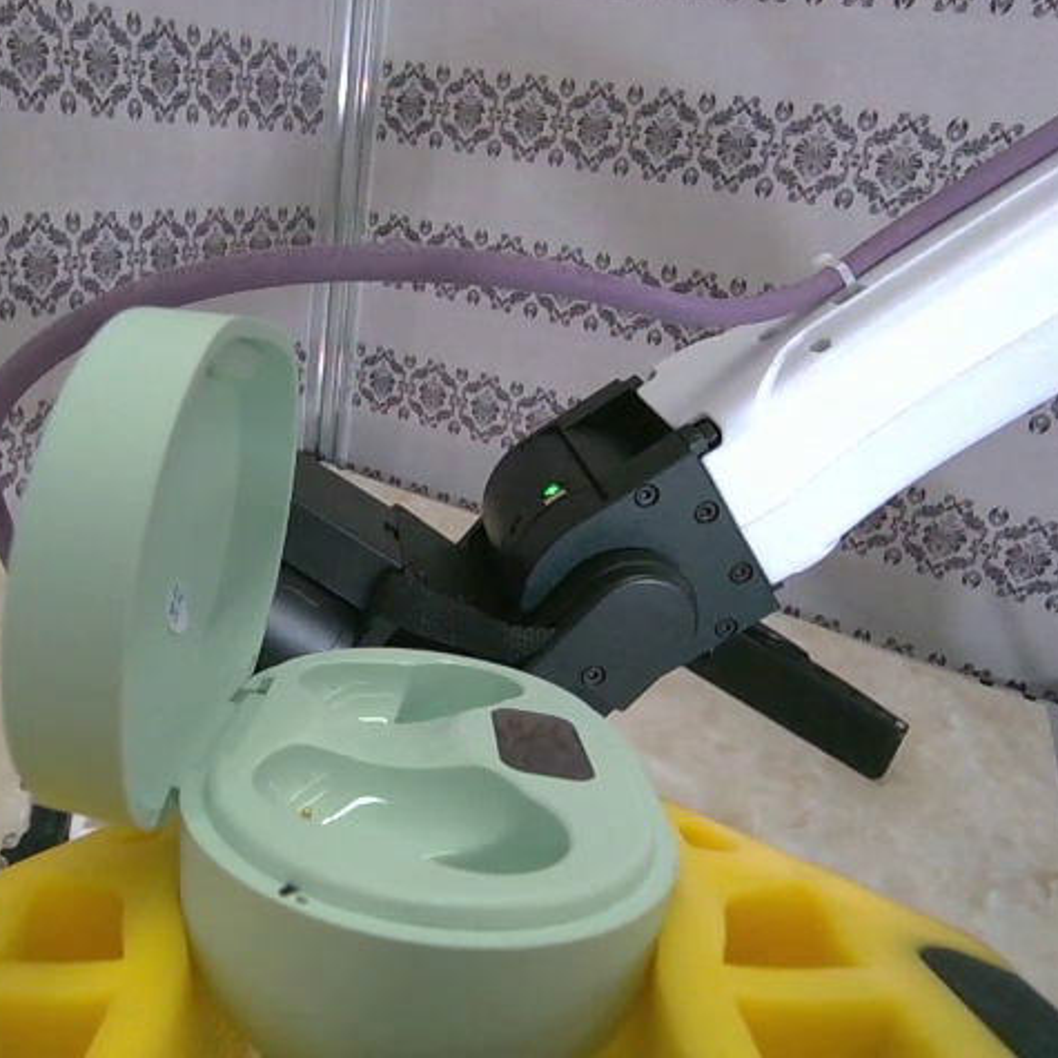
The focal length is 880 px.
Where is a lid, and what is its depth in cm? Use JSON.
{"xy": [154, 511], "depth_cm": 5.8}
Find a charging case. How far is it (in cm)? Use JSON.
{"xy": [408, 936], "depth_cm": 5.5}
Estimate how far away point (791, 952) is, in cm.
7.0
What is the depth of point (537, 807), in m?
0.070
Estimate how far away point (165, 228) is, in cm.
70.2
